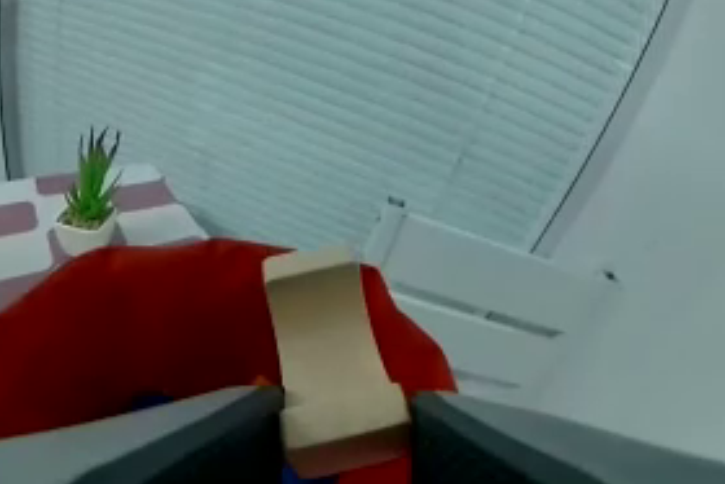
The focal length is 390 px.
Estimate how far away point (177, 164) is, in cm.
66.0
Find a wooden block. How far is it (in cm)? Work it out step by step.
Pixel: (330, 363)
Opposite edges: (324, 251), (350, 467)
Apparent span = √((350 - 324)² + (467 - 251)²) = 218 px
Physical span ≈ 6.1 cm
Distance = focal length · physical span / apparent span = 390 · 6.1 / 218 = 10.9 cm
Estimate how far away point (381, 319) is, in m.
0.160
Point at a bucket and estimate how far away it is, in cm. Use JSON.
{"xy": [89, 324], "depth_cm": 14.1}
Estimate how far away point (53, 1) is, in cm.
57.6
